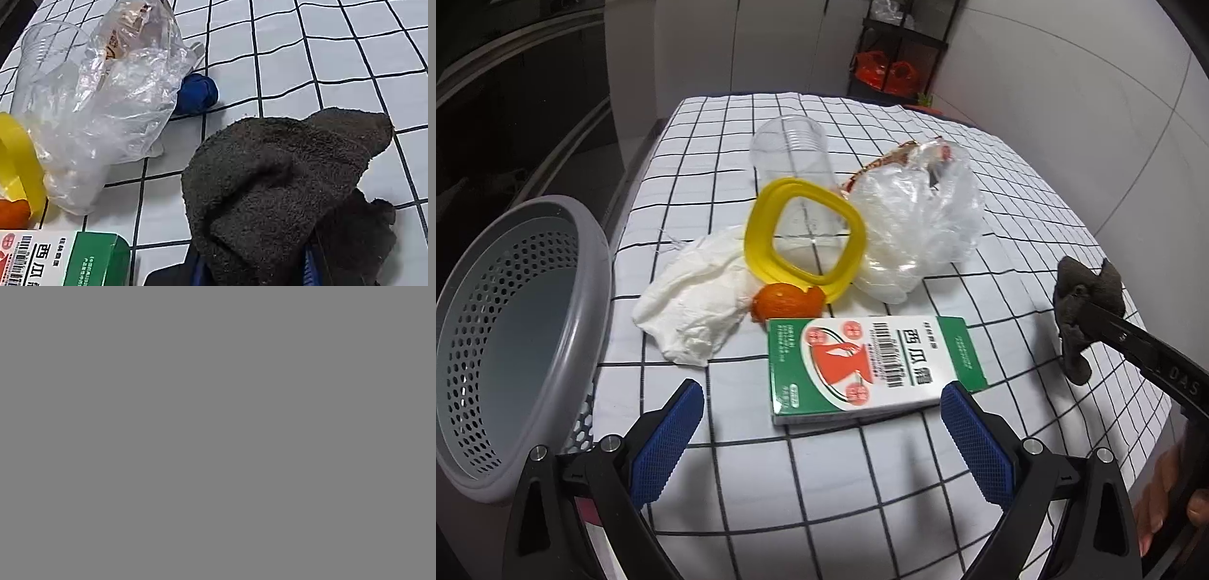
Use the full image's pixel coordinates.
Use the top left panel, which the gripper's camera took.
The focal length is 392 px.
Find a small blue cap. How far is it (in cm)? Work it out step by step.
Position in the image: (197, 93)
Edges: (194, 114), (202, 74)
Span in pixels = √((202 - 194)² + (114 - 74)²) = 41 px
Actual span ≈ 2.5 cm
Distance from the camera = focal length × actual span / span in pixels = 392 × 2.5 / 41 = 23.9 cm
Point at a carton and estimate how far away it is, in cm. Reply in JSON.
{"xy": [48, 277], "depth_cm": 17.6}
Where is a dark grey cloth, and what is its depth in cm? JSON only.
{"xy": [284, 175], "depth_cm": 10.5}
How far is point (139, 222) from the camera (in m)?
0.217
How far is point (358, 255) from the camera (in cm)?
13.1
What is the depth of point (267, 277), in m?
0.096
